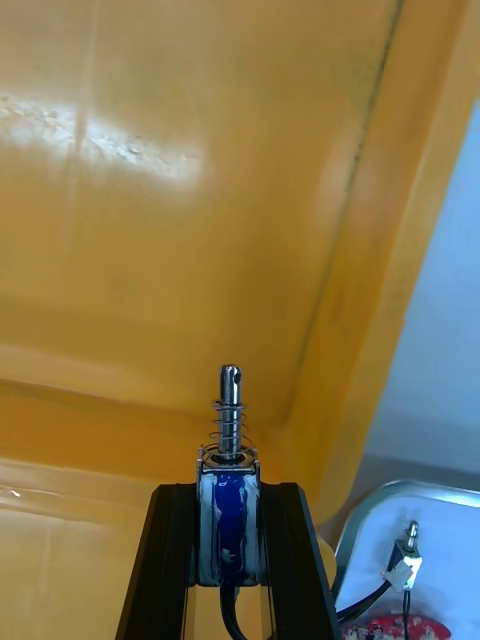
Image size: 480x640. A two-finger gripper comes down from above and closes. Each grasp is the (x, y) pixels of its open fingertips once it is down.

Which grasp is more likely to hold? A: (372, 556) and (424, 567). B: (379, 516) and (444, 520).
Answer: A

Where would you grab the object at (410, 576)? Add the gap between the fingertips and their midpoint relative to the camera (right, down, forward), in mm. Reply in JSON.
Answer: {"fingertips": [[378, 550], [424, 556]], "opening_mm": 36, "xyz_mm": [125, 178, 284]}

